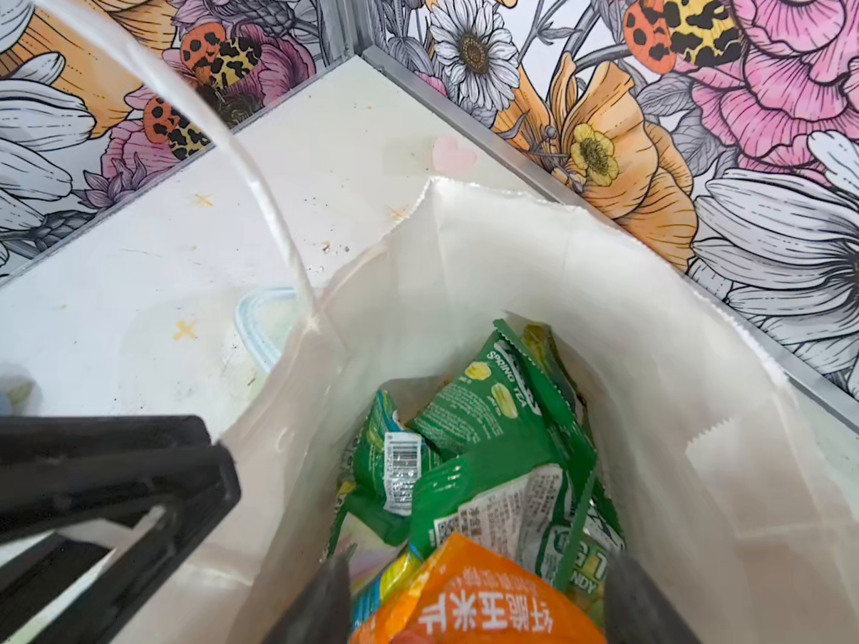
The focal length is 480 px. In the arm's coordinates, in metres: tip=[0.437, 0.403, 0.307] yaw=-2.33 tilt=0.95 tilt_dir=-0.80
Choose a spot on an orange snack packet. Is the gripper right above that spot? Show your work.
Orange snack packet: pixel (480, 637)
Going straight down, the gripper lands at: (464, 581)
Gap right in the image ≈ 0.004 m
Gap up in the image ≈ -0.013 m
Image right, in the arm's axes = (cos(yaw), sin(yaw)) = (cos(-2.33), sin(-2.33)) = (-0.688, -0.725)
Image up, in the arm's axes = (-sin(yaw), cos(yaw)) = (0.725, -0.688)
Move = gap right × image right + gap up × image up = 0.004 × (-0.688, -0.725) + (-0.013) × (0.725, -0.688) = (-0.012, 0.006) m
Goal = tip + move = (0.437, 0.403) + (-0.012, 0.006) = (0.425, 0.409) m
Length of the move = √((-0.012)² + 0.006²) = 0.013 m
Lined up (within 0.02 m)? 0.013 < 0.02, so yes
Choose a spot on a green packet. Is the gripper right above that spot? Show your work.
Green packet: pixel (389, 463)
Going straight down, the gripper lands at: (464, 581)
Gap right in the image ≈ -0.030 m
Gap up in the image ≈ 0.040 m
Image right, in the arm's axes = (cos(yaw), sin(yaw)) = (cos(-2.33), sin(-2.33)) = (-0.688, -0.725)
Image up, in the arm's axes = (-sin(yaw), cos(yaw)) = (0.725, -0.688)
Move = gap right × image right + gap up × image up = -0.030 × (-0.688, -0.725) + 0.040 × (0.725, -0.688) = (0.050, -0.006) m
Goal = tip + move = (0.437, 0.403) + (0.050, -0.006) = (0.487, 0.397) m
Length of the move = √(0.050² + (-0.006)²) = 0.050 m
Lined up (within 0.02 m)? 0.050 ≥ 0.02, so no
